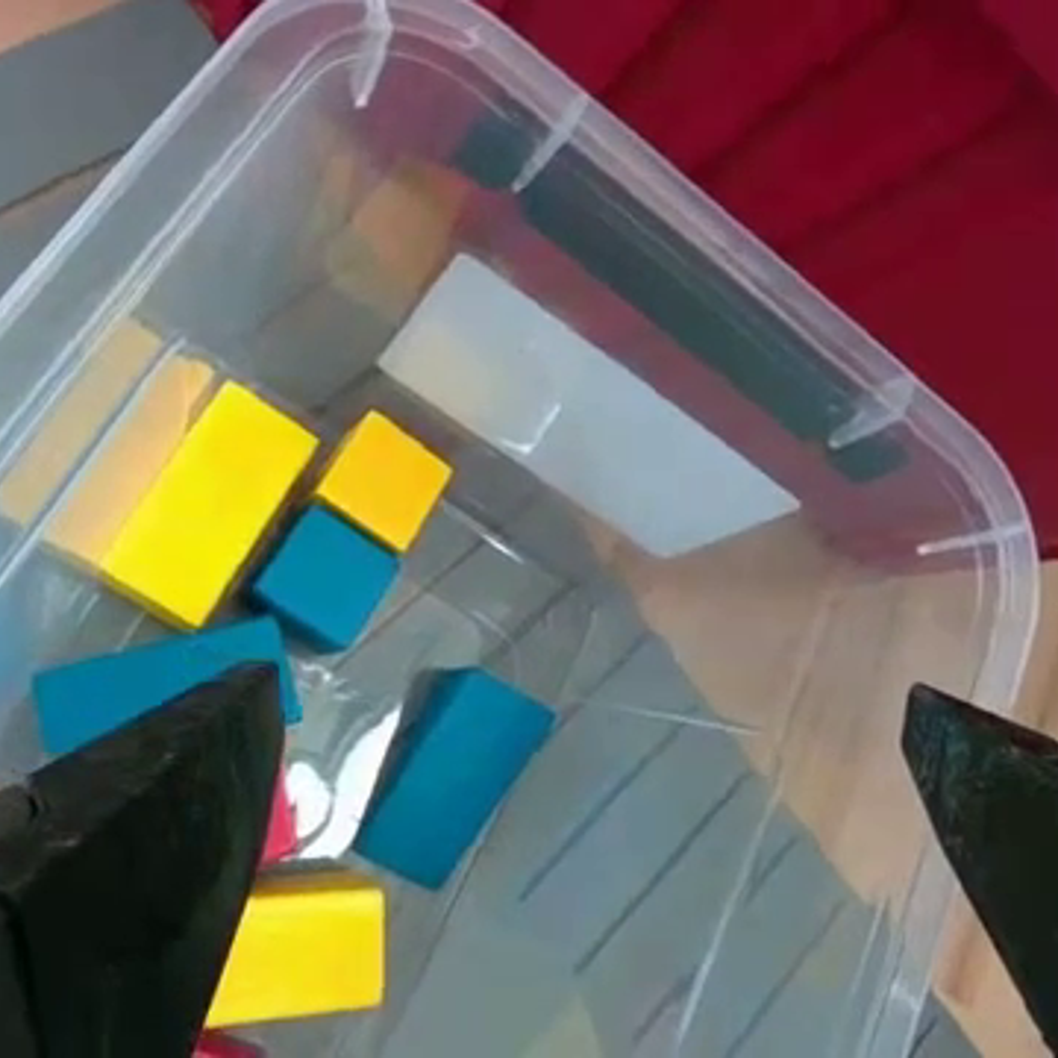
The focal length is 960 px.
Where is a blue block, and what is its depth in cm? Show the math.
Pixel: (480, 730)
Edges: (396, 872), (505, 684)
Apparent size = √((505 − 396)² + (872 − 684)²) = 217 px
Real size ≈ 6.6 cm
Depth = focal length × real size ÷ apparent size = 960 × 6.6 ÷ 217 = 29.2 cm
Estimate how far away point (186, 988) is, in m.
0.084
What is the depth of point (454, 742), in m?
0.295
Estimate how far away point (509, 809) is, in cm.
31.5
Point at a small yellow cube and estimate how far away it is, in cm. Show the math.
Pixel: (383, 483)
Edges: (338, 448), (427, 510)
Apparent size = √((427 − 338)² + (510 − 448)²) = 108 px
Real size ≈ 3.2 cm
Depth = focal length × real size ÷ apparent size = 960 × 3.2 ÷ 108 = 28.4 cm
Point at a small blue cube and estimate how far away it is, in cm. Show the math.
Pixel: (330, 571)
Edges: (291, 630), (357, 532)
Apparent size = √((357 − 291)² + (630 − 532)²) = 118 px
Real size ≈ 3.3 cm
Depth = focal length × real size ÷ apparent size = 960 × 3.3 ÷ 118 = 26.8 cm
